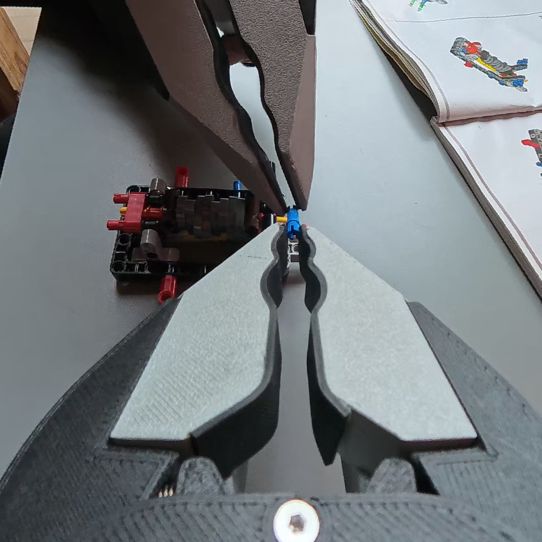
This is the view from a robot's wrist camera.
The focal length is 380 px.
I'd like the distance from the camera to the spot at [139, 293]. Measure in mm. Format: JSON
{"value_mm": 196}
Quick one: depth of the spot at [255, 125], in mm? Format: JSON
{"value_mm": 258}
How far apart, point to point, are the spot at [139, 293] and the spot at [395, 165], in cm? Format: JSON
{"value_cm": 17.6}
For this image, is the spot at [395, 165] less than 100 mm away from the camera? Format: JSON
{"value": false}
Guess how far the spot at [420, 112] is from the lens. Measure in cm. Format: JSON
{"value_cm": 26.9}
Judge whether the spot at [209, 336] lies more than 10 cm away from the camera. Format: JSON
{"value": false}
